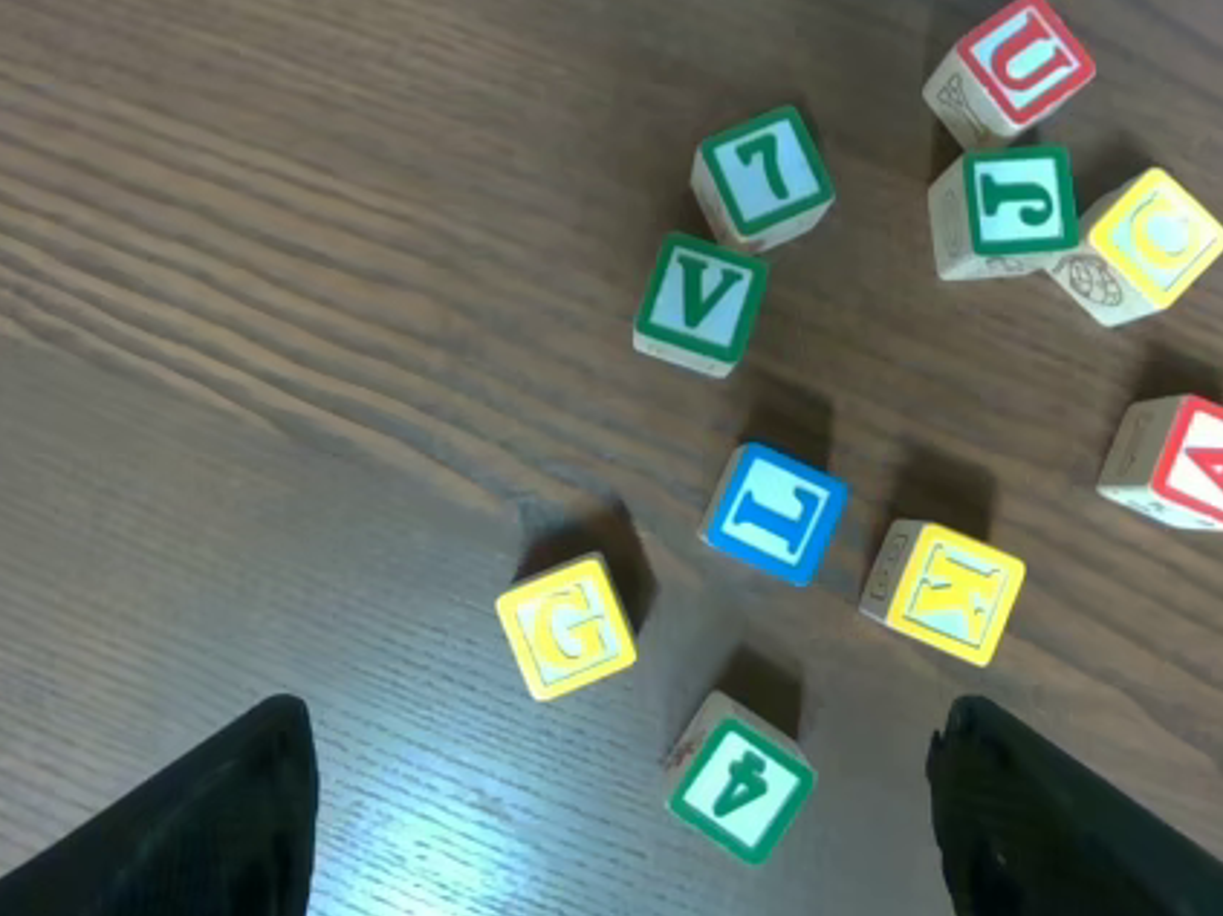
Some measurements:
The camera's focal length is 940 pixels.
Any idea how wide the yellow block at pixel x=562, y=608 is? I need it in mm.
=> Approx. 31 mm
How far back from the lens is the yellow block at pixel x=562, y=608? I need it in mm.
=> Approx. 250 mm
